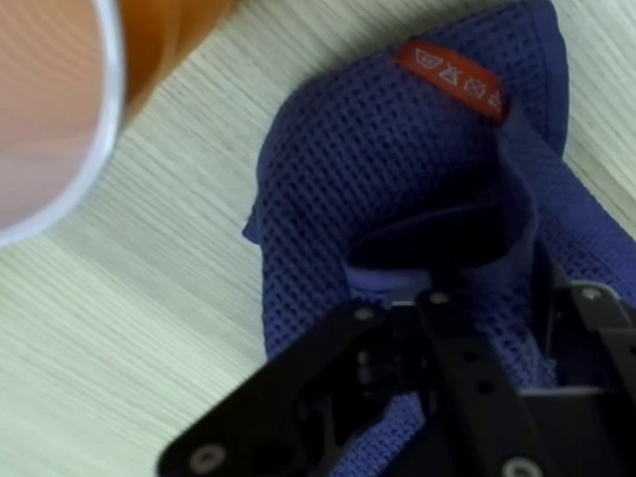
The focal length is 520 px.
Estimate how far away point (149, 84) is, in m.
0.107
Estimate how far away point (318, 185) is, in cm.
17.9
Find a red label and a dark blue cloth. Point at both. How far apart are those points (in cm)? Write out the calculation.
Red label: pixel (453, 79), depth ≈ 16.5 cm
Dark blue cloth: pixel (358, 180), depth ≈ 18.1 cm
Gap in the image plane ≈ 4.4 cm
Depth gap = 18.1 - 16.5 = 1.6 cm
Straight-line distance = √(gap in the image plane² + depth gap²) = √(4.4² + 1.6²) = 4.7 cm
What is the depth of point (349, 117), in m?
0.174
